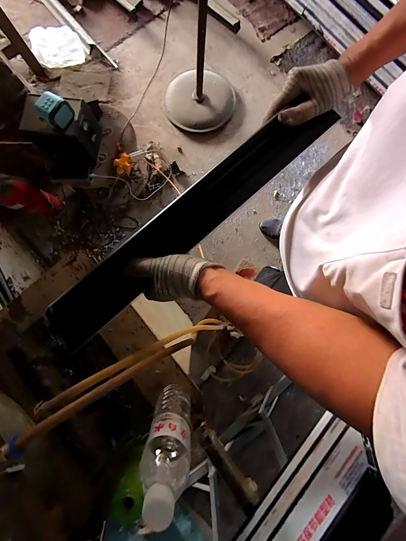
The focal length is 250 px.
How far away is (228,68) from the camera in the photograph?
1345 millimetres

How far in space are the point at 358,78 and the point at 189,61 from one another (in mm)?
1417

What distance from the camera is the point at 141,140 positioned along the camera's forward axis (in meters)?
1.332

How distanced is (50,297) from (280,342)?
18.12 inches

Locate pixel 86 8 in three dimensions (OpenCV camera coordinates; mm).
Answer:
(-766, -1717, 1334)

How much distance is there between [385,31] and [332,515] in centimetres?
65.4

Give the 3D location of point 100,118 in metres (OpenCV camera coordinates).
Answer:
(-0.449, -0.667, 0.977)

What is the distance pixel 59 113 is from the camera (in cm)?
69.9

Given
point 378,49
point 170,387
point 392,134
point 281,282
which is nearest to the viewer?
point 392,134

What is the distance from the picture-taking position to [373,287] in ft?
0.635

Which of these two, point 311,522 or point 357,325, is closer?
point 357,325

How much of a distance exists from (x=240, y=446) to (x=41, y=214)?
1.483 m

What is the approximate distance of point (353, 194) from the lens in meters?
0.279

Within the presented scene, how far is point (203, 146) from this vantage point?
134.3cm

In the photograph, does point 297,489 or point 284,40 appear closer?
point 297,489

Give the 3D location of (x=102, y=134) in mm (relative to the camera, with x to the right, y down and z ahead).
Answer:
(-440, -596, 982)

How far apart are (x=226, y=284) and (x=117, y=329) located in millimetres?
274

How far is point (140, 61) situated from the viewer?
1340 mm

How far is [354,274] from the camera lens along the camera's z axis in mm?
212

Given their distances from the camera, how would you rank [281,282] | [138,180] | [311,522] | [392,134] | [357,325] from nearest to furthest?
[392,134] → [357,325] → [311,522] → [281,282] → [138,180]

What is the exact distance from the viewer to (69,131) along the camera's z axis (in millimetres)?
761

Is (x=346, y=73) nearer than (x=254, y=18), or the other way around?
(x=346, y=73)

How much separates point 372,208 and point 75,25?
1.976 metres
